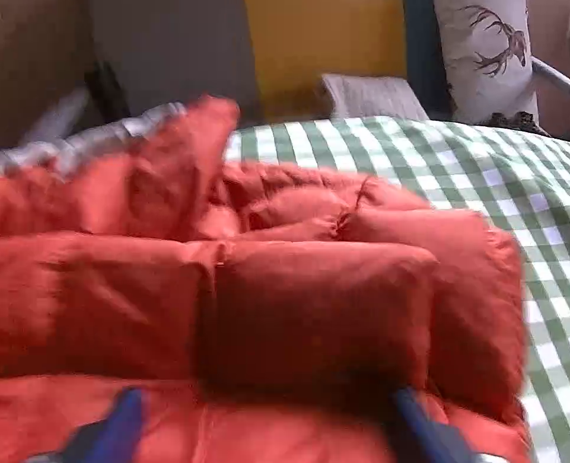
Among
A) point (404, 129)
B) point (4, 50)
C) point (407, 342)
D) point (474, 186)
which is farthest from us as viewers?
point (4, 50)

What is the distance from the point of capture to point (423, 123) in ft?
1.082

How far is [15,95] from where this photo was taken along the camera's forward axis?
970 millimetres

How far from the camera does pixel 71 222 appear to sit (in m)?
0.178

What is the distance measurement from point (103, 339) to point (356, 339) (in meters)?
0.085

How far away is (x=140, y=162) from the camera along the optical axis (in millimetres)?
203

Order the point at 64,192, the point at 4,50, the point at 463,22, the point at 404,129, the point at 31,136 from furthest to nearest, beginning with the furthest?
the point at 4,50 → the point at 463,22 → the point at 31,136 → the point at 404,129 → the point at 64,192

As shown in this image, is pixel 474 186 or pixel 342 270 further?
pixel 474 186

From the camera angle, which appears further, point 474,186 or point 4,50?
point 4,50

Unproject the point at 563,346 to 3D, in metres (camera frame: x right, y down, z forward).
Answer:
(0.158, 0.055, 0.156)

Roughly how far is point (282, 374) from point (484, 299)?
76 millimetres

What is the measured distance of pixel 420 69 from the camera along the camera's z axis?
32.74 inches

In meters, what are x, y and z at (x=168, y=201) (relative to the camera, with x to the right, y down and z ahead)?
(-0.061, -0.017, 0.188)

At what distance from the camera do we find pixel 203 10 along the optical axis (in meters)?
0.731

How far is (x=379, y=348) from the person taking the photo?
4.19 inches

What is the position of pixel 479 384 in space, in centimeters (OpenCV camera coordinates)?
(6.9, 5.0, 10.8)

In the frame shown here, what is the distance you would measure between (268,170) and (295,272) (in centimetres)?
10.9

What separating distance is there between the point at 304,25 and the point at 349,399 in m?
0.861

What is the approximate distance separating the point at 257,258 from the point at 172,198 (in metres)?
0.091

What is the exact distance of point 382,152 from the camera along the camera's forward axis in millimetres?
296

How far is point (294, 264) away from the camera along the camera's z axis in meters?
0.114

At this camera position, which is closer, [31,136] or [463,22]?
[31,136]

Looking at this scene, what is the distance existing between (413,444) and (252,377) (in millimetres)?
56
